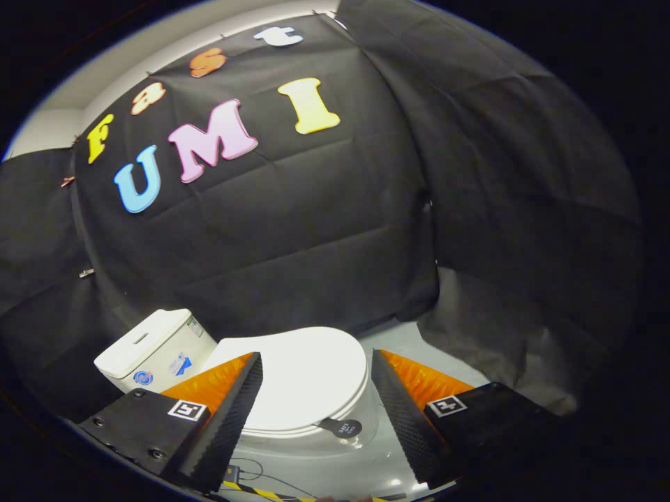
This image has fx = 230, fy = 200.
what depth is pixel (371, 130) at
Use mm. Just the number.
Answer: 755
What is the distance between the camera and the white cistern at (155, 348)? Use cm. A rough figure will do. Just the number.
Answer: 37
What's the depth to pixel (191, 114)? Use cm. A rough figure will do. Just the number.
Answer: 67
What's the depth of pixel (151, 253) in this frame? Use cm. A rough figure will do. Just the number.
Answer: 86
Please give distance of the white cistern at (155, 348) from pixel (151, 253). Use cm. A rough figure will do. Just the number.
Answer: 74
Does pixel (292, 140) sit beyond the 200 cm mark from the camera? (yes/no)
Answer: no
